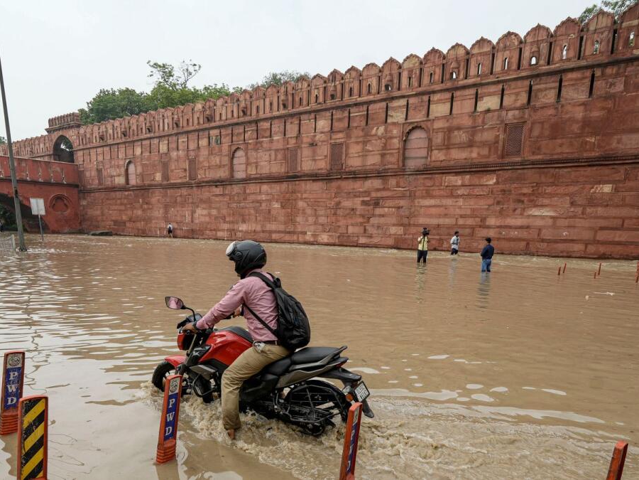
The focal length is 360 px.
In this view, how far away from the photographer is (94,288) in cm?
784

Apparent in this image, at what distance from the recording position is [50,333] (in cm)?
482

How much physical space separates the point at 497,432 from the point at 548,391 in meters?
1.09

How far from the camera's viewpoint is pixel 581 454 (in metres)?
2.59

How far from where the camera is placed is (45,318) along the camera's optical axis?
5474 millimetres

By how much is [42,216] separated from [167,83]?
1917cm

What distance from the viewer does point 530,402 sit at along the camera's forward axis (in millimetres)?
3349

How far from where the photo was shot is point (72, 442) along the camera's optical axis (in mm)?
2567

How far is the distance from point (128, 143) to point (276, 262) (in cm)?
2411

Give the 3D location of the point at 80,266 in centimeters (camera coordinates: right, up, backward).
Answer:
(-756, -83, -1123)

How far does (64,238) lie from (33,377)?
2737cm

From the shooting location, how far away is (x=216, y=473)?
2.35 meters

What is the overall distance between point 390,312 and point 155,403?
421cm

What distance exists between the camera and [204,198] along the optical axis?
2647cm

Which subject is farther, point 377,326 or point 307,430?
point 377,326

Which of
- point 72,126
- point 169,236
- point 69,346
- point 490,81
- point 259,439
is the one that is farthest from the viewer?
point 72,126

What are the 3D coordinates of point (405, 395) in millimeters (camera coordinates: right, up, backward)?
(808, -1465, -3439)

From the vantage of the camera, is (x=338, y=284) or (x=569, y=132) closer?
(x=338, y=284)

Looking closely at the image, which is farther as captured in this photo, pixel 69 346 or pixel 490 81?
pixel 490 81

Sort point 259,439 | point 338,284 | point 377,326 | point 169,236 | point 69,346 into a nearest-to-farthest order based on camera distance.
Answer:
point 259,439 < point 69,346 < point 377,326 < point 338,284 < point 169,236

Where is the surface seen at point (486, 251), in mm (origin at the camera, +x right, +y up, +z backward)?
(4919, -330, -10755)

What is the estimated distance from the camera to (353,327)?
548 centimetres

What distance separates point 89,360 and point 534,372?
16.2 ft
